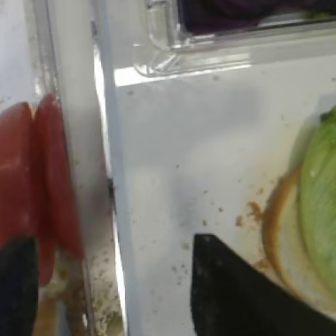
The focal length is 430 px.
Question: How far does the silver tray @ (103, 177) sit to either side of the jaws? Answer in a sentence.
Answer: It's 0.5 cm to the left.

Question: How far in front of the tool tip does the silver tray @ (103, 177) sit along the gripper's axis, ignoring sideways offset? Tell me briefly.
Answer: The silver tray @ (103, 177): 12.5 cm.

